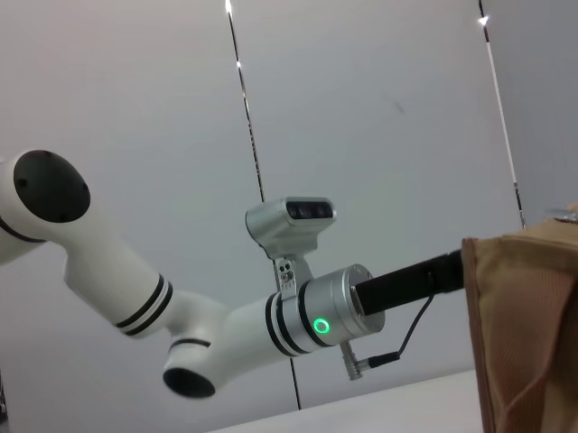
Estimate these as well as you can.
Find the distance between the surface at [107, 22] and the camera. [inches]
33.2 inches
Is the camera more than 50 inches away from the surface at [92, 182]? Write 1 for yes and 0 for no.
0
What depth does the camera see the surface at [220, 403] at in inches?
33.0 inches
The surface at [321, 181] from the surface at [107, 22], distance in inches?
16.2 inches
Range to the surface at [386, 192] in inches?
34.8 inches
